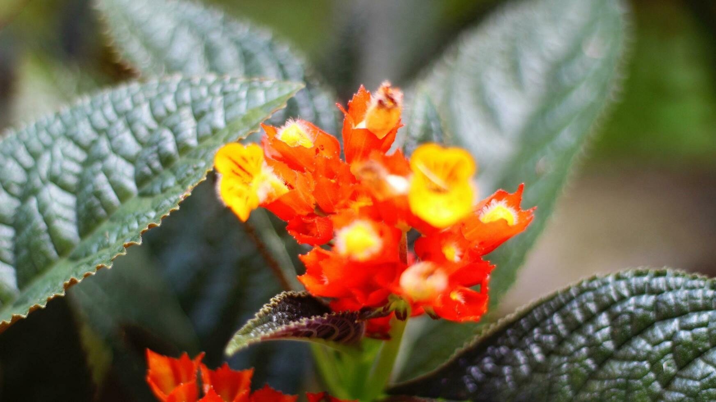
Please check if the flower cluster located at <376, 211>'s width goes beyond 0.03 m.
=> Yes.
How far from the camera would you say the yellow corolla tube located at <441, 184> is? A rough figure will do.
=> 0.18 m.
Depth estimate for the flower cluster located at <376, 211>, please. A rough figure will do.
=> 0.19 m.
